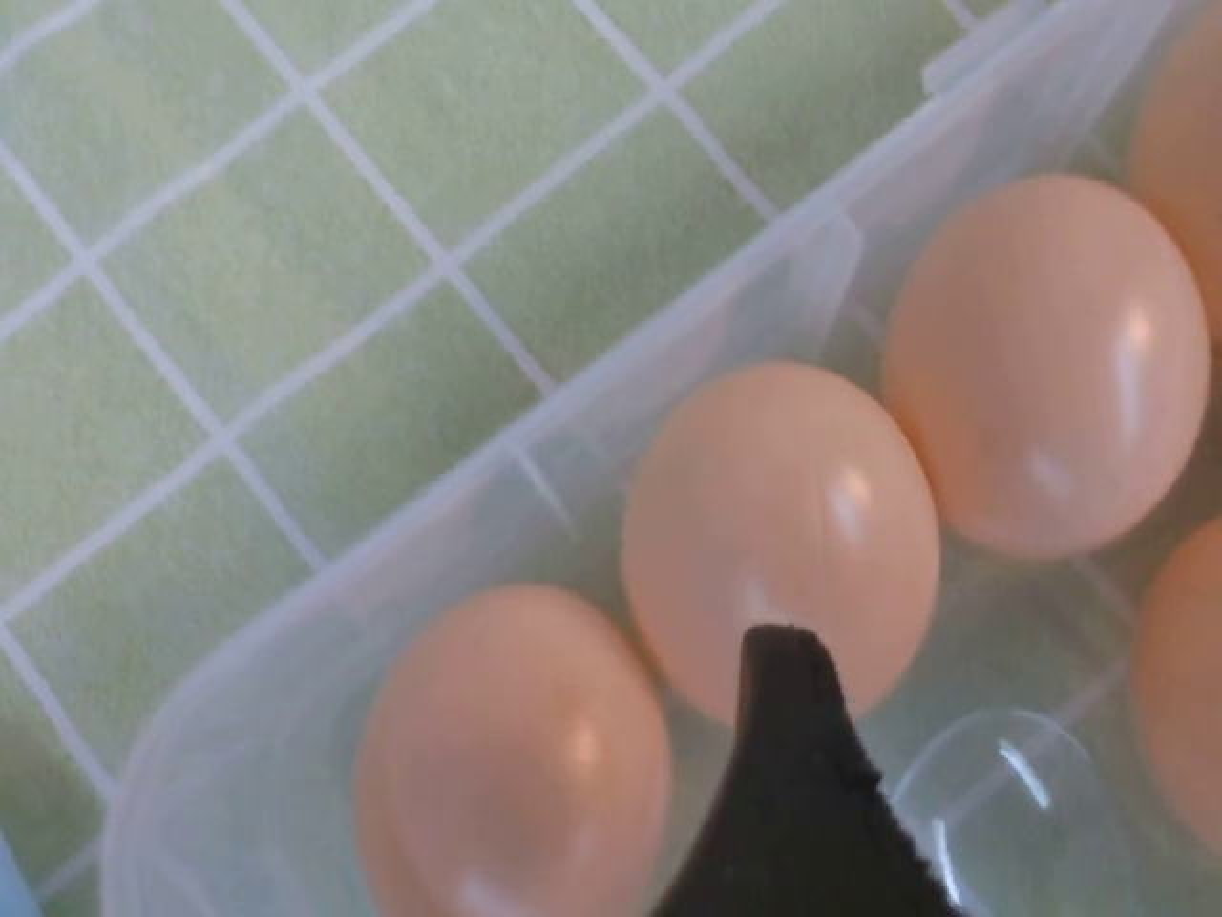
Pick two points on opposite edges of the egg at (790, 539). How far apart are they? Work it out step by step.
Actual size ≈ 4.1 cm
Endpoints: (621, 552), (937, 529)
Size in the image = √((937 − 621)² + (552 − 529)²) = 317 px
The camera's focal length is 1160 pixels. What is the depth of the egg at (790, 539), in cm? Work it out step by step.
Distance = focal length × actual size ÷ size in the image = 1160 × 4.1 ÷ 317 = 15.0 cm
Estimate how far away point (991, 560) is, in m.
0.182
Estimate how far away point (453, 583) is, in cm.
18.6
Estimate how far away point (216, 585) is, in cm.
19.0
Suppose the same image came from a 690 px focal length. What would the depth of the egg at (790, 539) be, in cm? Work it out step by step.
Distance = focal length × actual size ÷ size in the image = 690 × 4.1 ÷ 317 = 8.9 cm
